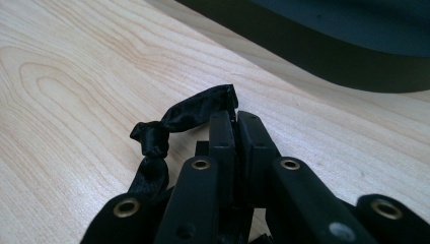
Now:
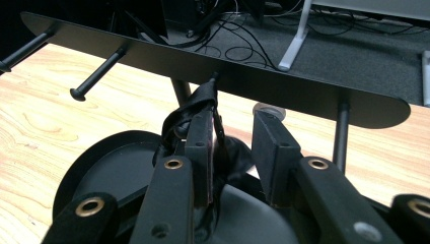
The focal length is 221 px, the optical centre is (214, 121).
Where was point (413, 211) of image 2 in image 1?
on the gripper
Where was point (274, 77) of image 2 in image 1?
moved
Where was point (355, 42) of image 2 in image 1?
out of view
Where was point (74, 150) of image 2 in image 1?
out of view
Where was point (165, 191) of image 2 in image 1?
on the gripper
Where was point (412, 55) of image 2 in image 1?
out of view
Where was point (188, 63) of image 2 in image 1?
moved
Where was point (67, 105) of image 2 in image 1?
out of view
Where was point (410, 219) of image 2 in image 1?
on the gripper
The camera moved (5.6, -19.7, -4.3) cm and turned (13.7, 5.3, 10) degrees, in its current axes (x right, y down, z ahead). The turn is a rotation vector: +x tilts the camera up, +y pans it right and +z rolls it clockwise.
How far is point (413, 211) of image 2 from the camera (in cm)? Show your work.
Same point in image 1: it moves with the camera, so can't triangulate
Estimated depth ≈ 5.4 cm
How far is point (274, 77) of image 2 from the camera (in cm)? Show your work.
Same point in image 1: it moved, so can't triangulate
Estimated depth ≈ 10.7 cm
